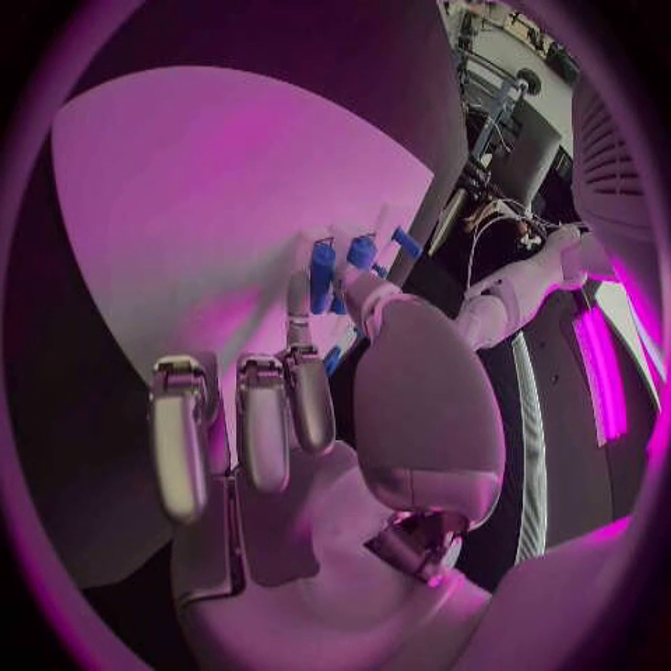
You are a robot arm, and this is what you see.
Input: What's the 3D distance point (224, 201) to point (175, 350)?
Output: ~6.5 cm
Input: What's the 3D distance point (332, 217) to point (337, 224)?
Output: ~1.1 cm
Input: What's the 3D distance point (312, 123) to point (213, 292)?
Output: ~8.3 cm
